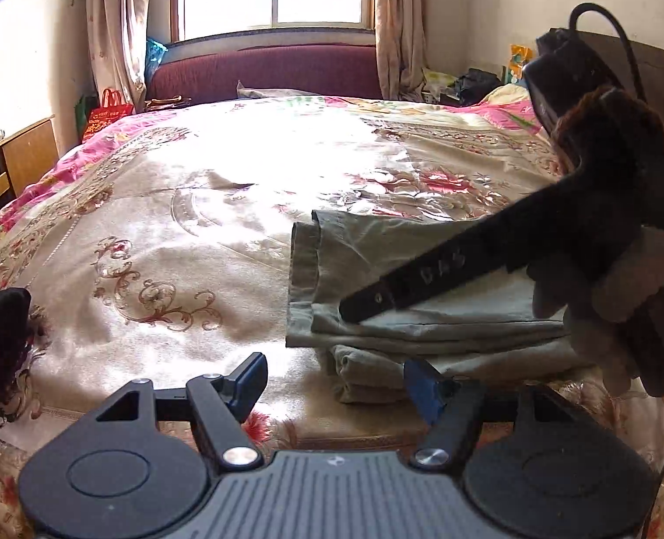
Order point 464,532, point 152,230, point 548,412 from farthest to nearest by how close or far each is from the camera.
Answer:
point 152,230 > point 548,412 > point 464,532

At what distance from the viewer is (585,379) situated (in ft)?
0.56

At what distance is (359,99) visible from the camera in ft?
3.79

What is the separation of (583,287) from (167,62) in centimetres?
250.4

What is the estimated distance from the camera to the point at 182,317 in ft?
0.80

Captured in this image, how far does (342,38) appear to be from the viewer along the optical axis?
1858mm

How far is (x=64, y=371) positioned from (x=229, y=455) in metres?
0.22

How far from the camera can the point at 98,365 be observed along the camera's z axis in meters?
0.19

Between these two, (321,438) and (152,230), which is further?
(152,230)

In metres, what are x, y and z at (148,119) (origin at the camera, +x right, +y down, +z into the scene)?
(-0.670, -0.557, 0.967)

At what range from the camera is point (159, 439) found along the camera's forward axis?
0.194ft

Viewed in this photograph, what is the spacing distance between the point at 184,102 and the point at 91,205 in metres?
1.68

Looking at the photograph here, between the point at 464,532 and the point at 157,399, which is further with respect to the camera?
the point at 157,399

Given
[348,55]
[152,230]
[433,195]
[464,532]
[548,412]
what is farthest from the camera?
[348,55]

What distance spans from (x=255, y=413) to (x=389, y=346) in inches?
3.35

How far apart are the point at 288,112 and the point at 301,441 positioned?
96.6cm

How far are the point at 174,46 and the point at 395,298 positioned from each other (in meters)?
2.46

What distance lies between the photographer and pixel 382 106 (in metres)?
1.07

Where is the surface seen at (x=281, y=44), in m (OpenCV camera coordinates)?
(-0.351, -1.554, 1.840)

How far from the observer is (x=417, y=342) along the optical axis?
0.572 ft

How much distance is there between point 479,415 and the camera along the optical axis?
7.5 centimetres

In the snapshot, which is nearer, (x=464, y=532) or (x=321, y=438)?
(x=464, y=532)

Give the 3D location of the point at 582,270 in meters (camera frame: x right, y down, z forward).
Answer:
(0.112, -0.001, 0.115)
